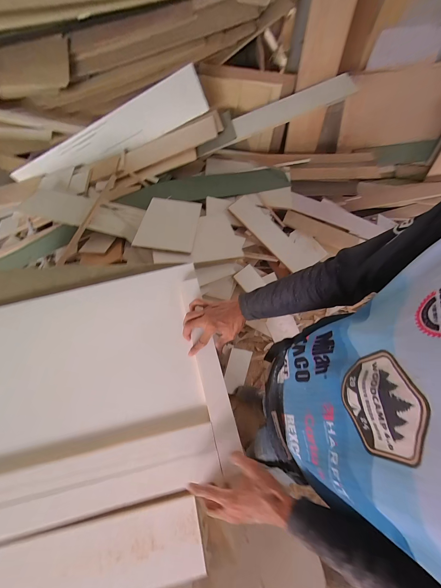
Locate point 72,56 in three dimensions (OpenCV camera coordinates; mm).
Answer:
(-950, -1513, 1593)

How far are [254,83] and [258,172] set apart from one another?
526 mm

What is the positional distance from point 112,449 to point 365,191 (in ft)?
6.03

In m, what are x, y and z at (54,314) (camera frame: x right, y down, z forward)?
(-0.448, 0.056, 0.635)

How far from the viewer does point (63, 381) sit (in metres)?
0.58

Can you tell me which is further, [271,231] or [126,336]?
[271,231]

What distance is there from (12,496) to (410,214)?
222.5 cm

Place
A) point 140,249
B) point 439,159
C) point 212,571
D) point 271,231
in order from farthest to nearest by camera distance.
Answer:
point 439,159 > point 271,231 > point 140,249 > point 212,571

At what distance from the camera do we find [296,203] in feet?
4.82

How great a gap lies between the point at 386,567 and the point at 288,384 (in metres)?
0.24

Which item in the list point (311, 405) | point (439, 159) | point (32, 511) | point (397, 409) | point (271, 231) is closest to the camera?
point (397, 409)

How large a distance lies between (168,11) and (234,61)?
1.363ft

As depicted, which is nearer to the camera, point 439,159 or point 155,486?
point 155,486

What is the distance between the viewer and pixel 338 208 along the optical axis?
1.51 m

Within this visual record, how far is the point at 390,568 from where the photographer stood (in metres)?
0.29

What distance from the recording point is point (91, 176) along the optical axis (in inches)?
58.02

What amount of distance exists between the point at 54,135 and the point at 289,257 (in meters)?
1.72

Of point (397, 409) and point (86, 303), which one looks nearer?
point (397, 409)

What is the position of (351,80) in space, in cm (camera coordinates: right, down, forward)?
(71.8, -117.0, 140.2)

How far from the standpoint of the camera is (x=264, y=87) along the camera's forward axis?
4.756 ft

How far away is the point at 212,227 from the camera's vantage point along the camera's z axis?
4.963 feet

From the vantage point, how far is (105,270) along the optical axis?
696 millimetres

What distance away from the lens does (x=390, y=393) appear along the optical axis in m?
0.24
